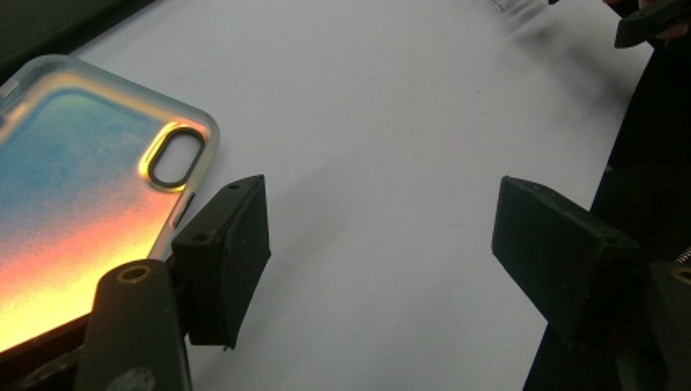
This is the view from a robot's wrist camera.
please estimate depth for the surface at (158, 21)
(Unit: centimeters) A rough figure will do.
Answer: About 18 cm
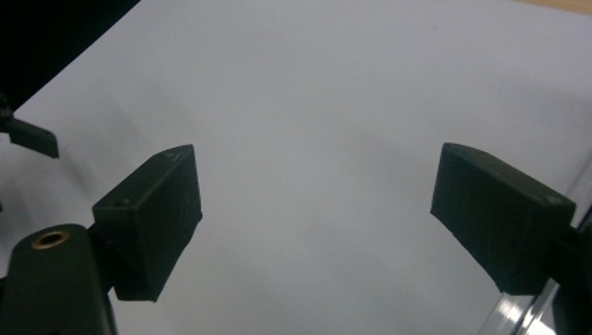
please estimate depth for the surface at (434, 70)
(Unit: centimeters) A rough figure will do.
Answer: About 25 cm
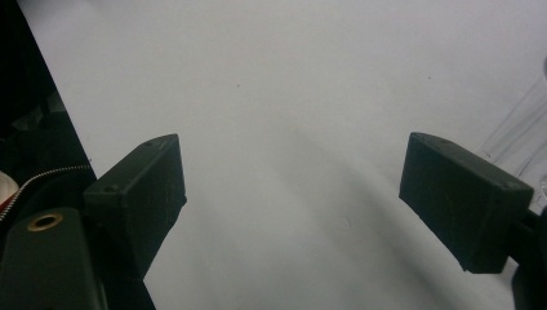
please estimate depth for the surface at (290, 292)
(Unit: centimeters) A rough figure will do.
Answer: About 13 cm
